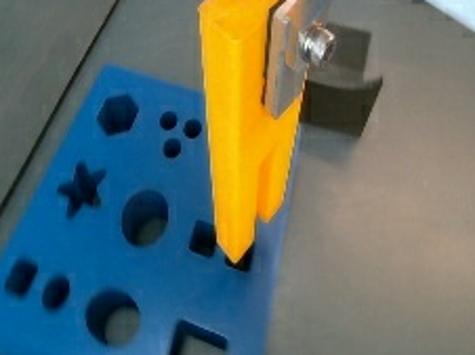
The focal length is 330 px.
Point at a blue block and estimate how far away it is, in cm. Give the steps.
Position in the image: (131, 171)
Edge pixels: (34, 193), (270, 312)
Apparent size = √((270 - 34)² + (312 - 193)²) = 264 px
True size ≈ 22.8 cm
Depth = focal length · true size / apparent size = 330 · 22.8 / 264 = 28.5 cm
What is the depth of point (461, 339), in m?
0.30
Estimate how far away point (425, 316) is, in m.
0.31
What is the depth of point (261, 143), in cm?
16.5
